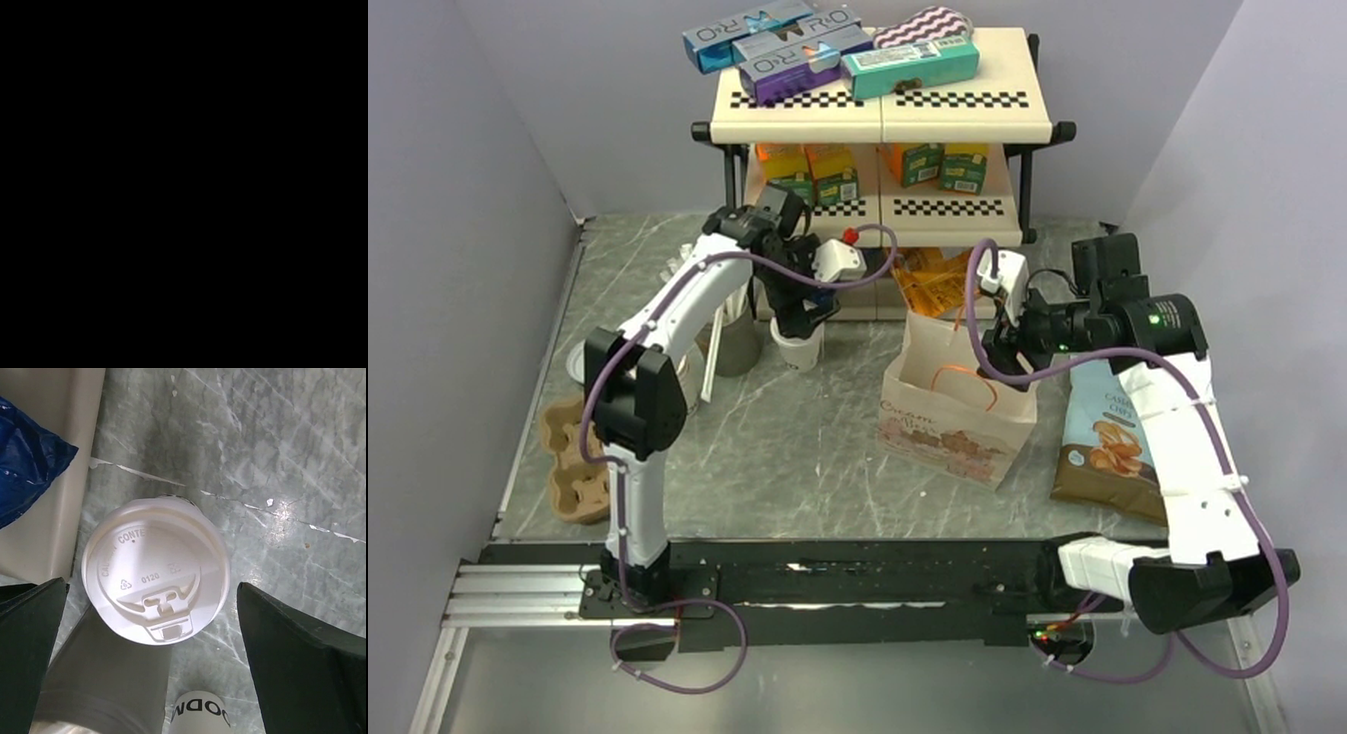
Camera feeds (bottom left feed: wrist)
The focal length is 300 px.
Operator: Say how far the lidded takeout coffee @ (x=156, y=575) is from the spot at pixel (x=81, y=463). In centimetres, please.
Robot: 13.5 centimetres
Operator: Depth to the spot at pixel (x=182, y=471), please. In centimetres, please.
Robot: 26.2 centimetres
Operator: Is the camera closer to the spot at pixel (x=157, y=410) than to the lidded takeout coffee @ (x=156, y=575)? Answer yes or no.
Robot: no
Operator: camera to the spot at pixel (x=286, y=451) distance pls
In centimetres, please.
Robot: 25.3 centimetres
